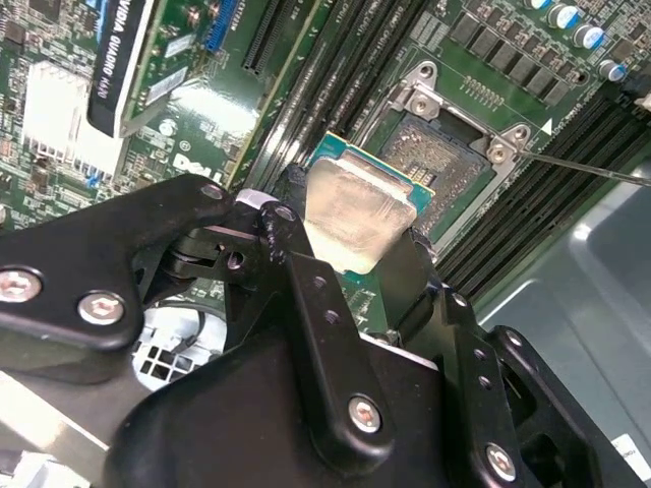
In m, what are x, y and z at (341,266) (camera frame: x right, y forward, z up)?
(0.007, 0.163, -0.010)

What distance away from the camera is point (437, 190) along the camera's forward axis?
0.208 metres

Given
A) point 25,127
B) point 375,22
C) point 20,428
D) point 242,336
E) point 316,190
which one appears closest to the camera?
point 20,428

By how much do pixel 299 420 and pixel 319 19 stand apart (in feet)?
0.514

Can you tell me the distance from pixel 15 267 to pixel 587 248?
23.9cm

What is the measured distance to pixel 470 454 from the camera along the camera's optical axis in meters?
0.066

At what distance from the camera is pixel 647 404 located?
0.155 m

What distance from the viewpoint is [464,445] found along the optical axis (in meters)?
0.068

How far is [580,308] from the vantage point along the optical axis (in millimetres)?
198

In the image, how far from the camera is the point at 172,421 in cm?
5.4

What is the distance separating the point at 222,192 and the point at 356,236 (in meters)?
0.062

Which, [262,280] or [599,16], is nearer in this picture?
[262,280]

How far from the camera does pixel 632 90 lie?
6.44 inches

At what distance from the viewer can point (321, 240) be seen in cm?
15.6

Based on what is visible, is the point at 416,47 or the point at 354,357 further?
the point at 416,47

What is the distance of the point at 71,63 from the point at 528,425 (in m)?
0.221

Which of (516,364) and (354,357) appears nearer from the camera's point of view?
(354,357)

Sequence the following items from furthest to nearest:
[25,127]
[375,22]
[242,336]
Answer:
[25,127] → [375,22] → [242,336]

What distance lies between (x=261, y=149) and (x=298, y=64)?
4.4 centimetres

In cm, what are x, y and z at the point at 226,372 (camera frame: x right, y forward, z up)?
(-1.6, 6.4, -2.1)

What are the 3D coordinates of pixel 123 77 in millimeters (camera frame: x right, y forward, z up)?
(-58, 116, 48)

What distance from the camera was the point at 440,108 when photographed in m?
0.184

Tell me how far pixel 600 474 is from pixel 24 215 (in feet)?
0.908
